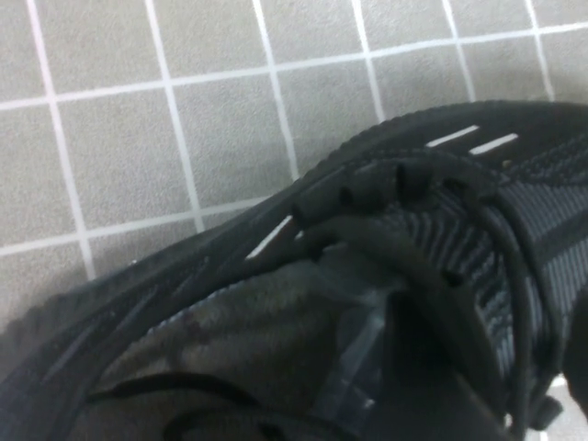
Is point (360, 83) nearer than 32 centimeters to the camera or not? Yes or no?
Yes
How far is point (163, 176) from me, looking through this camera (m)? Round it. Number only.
0.20
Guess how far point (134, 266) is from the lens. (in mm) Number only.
184
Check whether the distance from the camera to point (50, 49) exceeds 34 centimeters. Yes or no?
No
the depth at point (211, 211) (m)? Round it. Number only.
0.20
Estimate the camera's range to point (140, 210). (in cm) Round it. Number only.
19
